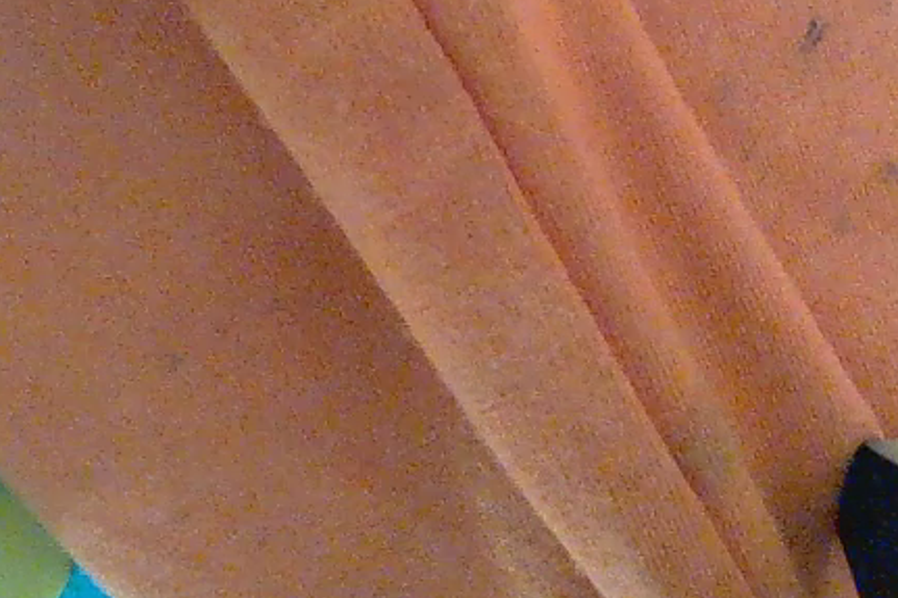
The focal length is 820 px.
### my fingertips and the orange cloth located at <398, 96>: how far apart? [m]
approx. 0.046 m

